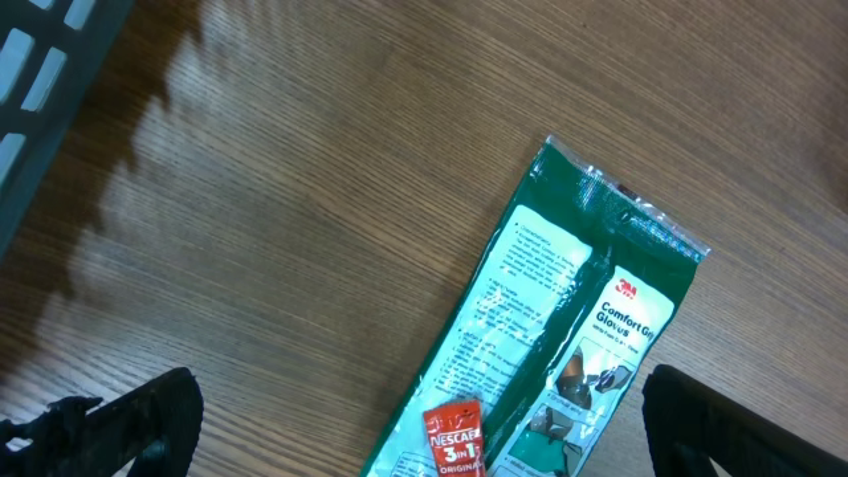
Poking the package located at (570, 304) so it moves toward the image's vertical centre line: left or right side? right
Going by the picture, should the package be shifted left or right to make it less off-centre? left
Does a band rising from the image's bottom edge touch the red packet located at (452, 422) before it touches the package? yes
